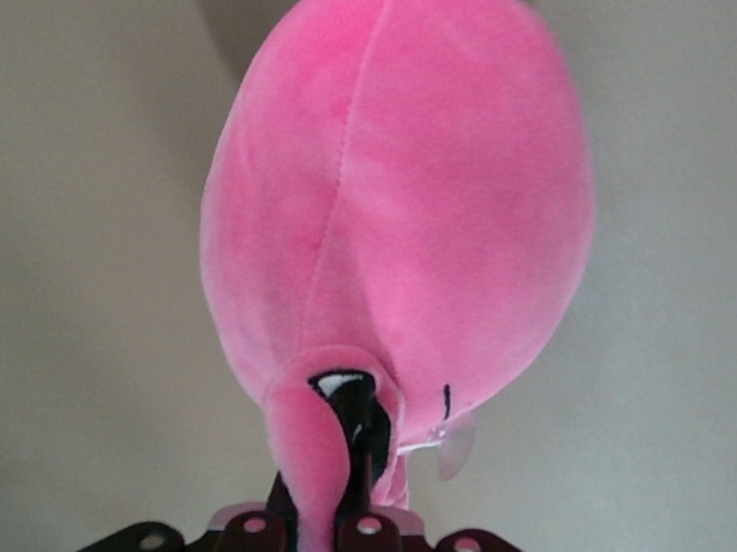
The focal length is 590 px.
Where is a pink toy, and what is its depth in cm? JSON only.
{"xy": [403, 190], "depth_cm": 16.6}
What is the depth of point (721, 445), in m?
0.406
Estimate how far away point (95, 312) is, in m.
0.443
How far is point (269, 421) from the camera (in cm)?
14.0
